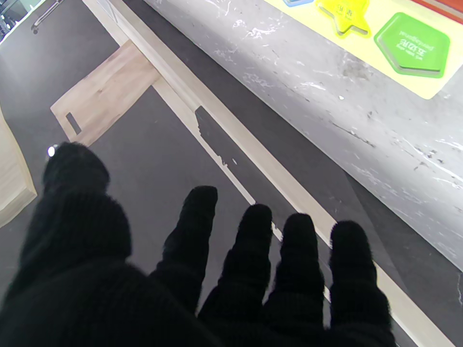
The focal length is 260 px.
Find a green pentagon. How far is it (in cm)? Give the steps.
Location: (413, 46)
Edge pixels: (378, 32), (445, 65)
Apparent span = sqrt((445 - 378)**2 + (65 - 32)**2) = 75 px
Physical span ~ 4.6 cm
Depth = focal length * physical span / apparent span = 260 * 4.6 / 75 = 15.9 cm
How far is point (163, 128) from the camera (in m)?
0.632
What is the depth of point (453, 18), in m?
0.133
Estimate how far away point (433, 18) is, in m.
0.142
